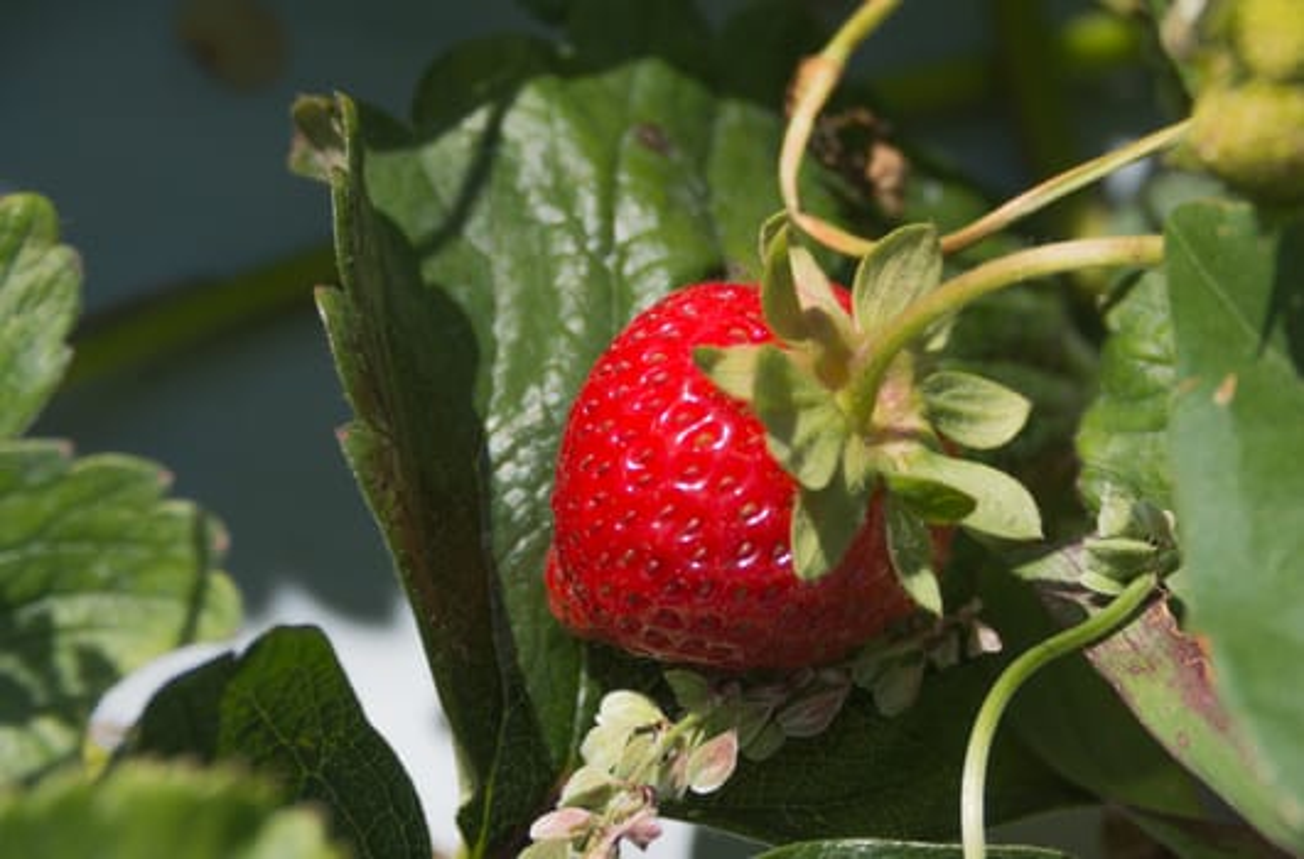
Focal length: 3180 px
Estimate depth: the green leaf at x=1152, y=698. Answer in a sentence. Answer: I'd say 28.1 centimeters.
what's the real distance the red strawberry at x=696, y=509 to point x=106, y=506
Answer in a sentence. Answer: It's about 5.0 centimeters.
Which is nearer to us in this shot, point x=106, y=506 or point x=973, y=354? Tell me briefly. Answer: Point x=106, y=506, by the look of it.
